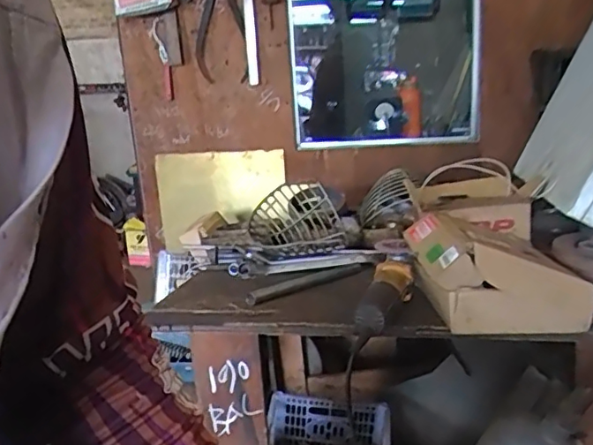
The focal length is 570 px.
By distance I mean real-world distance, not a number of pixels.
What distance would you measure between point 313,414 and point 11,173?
57.95 inches

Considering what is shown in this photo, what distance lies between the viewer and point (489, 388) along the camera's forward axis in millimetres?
1432

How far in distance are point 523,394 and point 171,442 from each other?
1.114 meters

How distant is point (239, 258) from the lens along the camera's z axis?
1.325m

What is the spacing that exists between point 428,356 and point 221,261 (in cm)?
68.0

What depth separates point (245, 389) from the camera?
0.992 m

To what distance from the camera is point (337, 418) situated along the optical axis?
5.122 feet

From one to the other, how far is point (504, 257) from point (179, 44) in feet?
4.679

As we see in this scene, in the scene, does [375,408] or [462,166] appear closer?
[462,166]

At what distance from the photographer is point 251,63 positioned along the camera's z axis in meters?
1.873

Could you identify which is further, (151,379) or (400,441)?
(400,441)

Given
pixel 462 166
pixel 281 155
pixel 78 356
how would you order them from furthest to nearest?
pixel 281 155 > pixel 462 166 > pixel 78 356

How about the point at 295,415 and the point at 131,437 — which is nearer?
the point at 131,437

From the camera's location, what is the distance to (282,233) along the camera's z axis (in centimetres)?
140.7

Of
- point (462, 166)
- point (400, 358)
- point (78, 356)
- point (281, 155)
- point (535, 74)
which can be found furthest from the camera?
point (281, 155)

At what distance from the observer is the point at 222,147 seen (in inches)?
78.07

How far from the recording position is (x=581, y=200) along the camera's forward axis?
0.868 m

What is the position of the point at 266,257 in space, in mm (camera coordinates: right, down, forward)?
(-69, 79, 1291)

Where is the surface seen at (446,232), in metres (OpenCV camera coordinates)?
(0.262, 0.018, 0.990)

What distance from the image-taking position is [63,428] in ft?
0.989

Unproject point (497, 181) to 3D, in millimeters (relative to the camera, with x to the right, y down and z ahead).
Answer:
(426, -87, 1207)

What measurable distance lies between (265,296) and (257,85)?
3.353 feet

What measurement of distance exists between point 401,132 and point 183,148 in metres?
0.822
